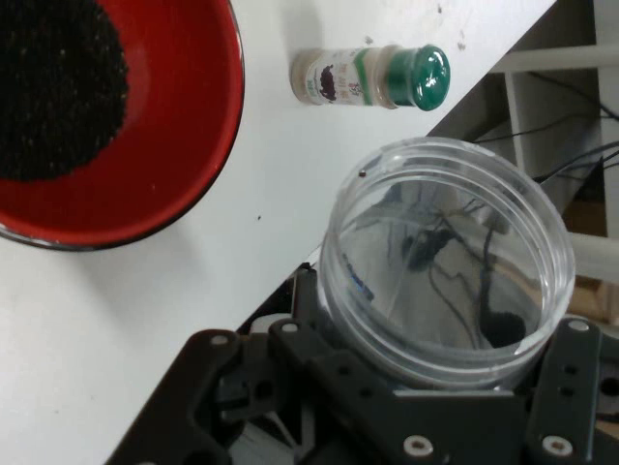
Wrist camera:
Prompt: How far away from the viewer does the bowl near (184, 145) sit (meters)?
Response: 0.300 meters

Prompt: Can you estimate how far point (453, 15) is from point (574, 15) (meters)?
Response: 0.810 meters

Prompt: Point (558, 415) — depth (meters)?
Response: 0.106 meters

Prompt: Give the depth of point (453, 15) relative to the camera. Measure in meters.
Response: 0.518 meters

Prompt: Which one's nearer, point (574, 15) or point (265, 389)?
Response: Point (265, 389)

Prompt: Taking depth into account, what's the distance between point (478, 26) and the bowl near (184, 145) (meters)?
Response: 0.365 meters

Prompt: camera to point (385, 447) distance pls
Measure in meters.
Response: 0.094 meters

